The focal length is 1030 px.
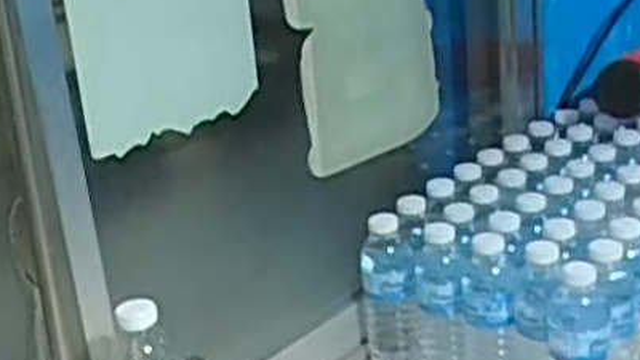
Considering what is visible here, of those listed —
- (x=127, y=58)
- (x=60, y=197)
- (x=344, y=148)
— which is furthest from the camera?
(x=344, y=148)

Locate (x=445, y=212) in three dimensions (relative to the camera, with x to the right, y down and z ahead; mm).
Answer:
(134, 34, 1097)

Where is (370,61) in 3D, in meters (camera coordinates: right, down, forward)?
(0.055, -0.129, 1.127)

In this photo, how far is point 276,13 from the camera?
1042 millimetres

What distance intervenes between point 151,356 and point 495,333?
38.4cm

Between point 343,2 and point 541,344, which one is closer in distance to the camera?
point 541,344

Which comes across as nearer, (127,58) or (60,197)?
(60,197)

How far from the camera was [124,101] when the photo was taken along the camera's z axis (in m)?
0.977

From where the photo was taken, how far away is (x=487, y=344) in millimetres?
1016

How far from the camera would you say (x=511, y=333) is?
0.987 meters

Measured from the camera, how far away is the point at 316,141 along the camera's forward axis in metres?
1.064

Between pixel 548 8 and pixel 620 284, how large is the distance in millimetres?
538

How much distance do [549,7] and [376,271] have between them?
518 millimetres

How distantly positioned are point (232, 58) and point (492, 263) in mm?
321

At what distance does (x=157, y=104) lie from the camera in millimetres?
968

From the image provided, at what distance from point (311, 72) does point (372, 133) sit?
11.2 centimetres

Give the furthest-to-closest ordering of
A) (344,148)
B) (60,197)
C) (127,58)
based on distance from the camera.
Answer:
1. (344,148)
2. (127,58)
3. (60,197)

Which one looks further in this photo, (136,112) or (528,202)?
(528,202)

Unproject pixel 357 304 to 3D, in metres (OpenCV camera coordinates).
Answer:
(0.041, 0.136, 1.113)

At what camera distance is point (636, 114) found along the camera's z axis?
1.278 m

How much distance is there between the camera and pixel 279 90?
1.061 metres

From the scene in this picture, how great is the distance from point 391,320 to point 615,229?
249 mm

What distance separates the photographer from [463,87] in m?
1.461
